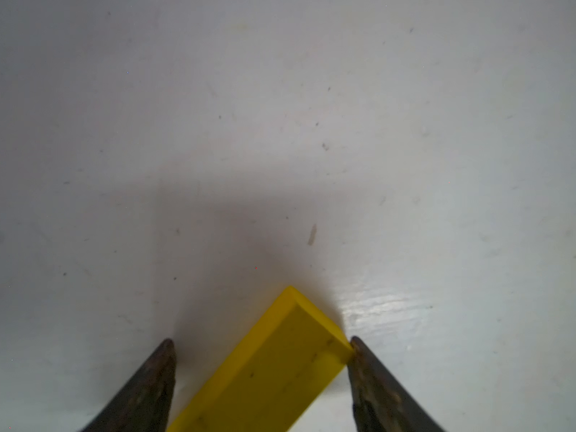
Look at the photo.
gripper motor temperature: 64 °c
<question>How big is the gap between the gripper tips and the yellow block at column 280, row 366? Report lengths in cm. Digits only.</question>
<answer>1.5</answer>
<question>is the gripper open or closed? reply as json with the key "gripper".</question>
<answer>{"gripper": "open"}</answer>
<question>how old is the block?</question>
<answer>can't tell from a photo</answer>
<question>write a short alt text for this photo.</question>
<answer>a yellow block between dark gripper fingers over a speckled, pale surface.</answer>
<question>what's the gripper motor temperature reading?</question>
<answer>the gripper motor temperature reads 64 °c.</answer>
